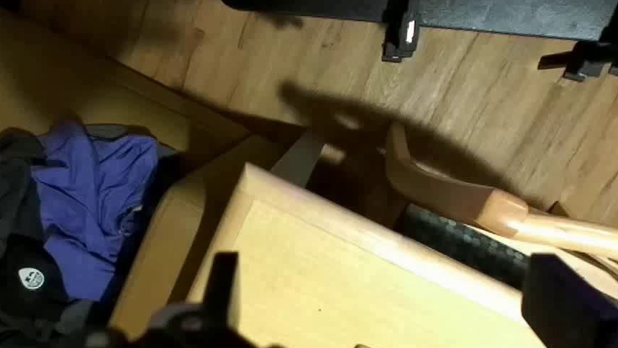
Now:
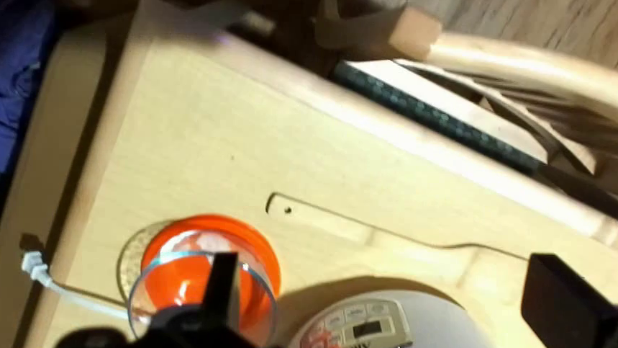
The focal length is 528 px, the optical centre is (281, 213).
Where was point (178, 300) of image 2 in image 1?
out of view
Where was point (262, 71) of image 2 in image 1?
[351, 233]
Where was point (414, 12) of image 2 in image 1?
[500, 195]
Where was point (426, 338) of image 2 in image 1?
out of view
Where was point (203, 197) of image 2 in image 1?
[290, 345]
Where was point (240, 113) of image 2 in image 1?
[329, 269]
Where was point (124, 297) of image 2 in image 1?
out of view
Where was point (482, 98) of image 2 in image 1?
hidden
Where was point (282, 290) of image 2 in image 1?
out of view
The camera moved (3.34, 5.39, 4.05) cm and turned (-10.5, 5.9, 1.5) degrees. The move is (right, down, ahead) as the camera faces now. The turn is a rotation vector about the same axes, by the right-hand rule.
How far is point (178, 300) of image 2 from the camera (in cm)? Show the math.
Match in image 1: out of view, so can't triangulate
Depth ~ 59.0 cm
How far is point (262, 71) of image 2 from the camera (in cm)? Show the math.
Match in image 1: (351, 233)
Lens distortion: small
With the camera's turn undone = (351, 233) rotated by (10.5, -5.9, -1.5) degrees = (296, 135)
Shift in y = 135 - 71 = 64 px
Pixels from centre = 135 - 213 = -78 px
Depth = (focal length * move down - pixels from centre * move ahead) / shift = (528 * 5.39 - (-78) * 4.05) / 64 = (2845.92 - (-315.9)) / 64 = 3161.82 / 64 = 49.4 cm
